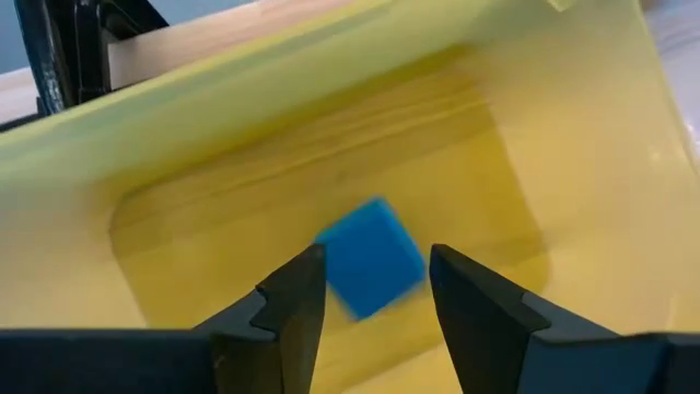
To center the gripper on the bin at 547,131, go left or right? Going by the photo, right.
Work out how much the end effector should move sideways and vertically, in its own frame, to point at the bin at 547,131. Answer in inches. Move the gripper 3.0 inches right and 1.2 inches up.
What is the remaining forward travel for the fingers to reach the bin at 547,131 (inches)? 2.3 inches more.
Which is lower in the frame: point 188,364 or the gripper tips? In the frame, point 188,364 appears lower than the gripper tips.
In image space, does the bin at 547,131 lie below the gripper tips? No.
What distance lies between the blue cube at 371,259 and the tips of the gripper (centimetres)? About 0.5 centimetres from the blue cube at 371,259.
